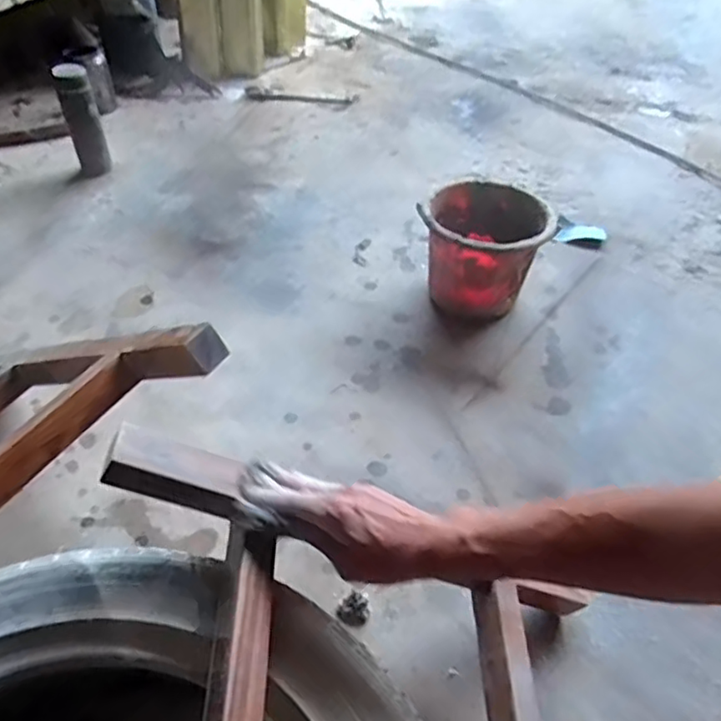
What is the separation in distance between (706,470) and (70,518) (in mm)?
880

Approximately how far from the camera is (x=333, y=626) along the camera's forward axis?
20.34 inches

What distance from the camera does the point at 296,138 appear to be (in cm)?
153.5

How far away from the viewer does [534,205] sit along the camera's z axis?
107.5 cm

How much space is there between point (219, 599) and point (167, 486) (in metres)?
0.11

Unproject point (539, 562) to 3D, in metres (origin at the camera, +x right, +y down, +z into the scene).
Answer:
(0.122, 0.139, 0.420)

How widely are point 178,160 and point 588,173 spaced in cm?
93.6

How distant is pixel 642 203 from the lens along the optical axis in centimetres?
136.8

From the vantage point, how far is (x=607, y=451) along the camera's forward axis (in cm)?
91.0

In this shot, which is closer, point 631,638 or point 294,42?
point 631,638

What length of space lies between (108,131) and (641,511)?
4.861 feet

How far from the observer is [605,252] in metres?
1.27

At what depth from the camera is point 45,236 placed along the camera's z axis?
121.9cm

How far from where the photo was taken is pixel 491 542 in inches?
17.30

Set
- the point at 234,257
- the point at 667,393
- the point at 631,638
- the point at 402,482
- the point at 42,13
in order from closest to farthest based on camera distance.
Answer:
the point at 631,638
the point at 402,482
the point at 667,393
the point at 234,257
the point at 42,13

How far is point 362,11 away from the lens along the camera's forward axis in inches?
89.75

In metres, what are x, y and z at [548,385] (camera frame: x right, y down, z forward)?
(0.297, 0.043, 0.994)

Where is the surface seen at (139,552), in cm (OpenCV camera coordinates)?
(-20.1, 17.5, 55.8)

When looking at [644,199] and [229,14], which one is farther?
[229,14]

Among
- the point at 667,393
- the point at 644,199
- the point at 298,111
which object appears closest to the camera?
the point at 667,393

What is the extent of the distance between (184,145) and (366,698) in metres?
1.34

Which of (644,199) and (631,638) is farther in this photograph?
(644,199)

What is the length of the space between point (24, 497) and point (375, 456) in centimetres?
47.2
